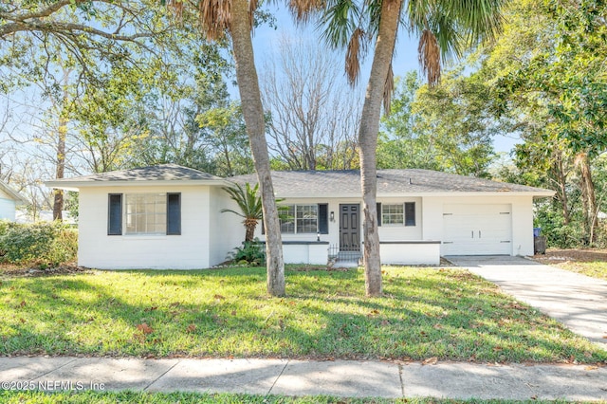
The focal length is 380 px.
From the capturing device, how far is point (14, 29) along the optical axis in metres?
9.43

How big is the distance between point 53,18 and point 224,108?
15732 mm

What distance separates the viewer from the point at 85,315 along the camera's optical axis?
5.98m

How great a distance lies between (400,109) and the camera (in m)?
30.8

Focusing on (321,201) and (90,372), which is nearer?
(90,372)

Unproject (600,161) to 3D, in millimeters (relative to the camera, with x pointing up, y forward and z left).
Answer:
(2146, 20141, -15831)

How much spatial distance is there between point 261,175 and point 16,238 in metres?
10.7

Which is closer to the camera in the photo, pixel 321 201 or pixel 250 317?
pixel 250 317

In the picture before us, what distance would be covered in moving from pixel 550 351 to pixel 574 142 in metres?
3.78

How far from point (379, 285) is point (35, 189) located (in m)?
34.5

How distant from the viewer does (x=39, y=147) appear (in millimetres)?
23844

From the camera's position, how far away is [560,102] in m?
8.00

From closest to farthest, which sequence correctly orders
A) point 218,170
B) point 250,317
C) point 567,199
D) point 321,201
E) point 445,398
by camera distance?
point 445,398 → point 250,317 → point 321,201 → point 567,199 → point 218,170

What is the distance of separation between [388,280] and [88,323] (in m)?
6.35

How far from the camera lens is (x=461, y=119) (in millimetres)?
19484

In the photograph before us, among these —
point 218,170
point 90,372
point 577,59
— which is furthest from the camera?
point 218,170

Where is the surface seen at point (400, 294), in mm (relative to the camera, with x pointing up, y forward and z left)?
(-1833, 7500, -1927)

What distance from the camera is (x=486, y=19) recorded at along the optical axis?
7078 millimetres

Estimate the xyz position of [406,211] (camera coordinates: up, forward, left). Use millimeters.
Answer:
(-363, 15258, -4151)

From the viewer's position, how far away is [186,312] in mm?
6145

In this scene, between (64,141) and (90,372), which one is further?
(64,141)

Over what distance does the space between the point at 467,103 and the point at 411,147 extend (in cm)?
1166

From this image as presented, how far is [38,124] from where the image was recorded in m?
21.8
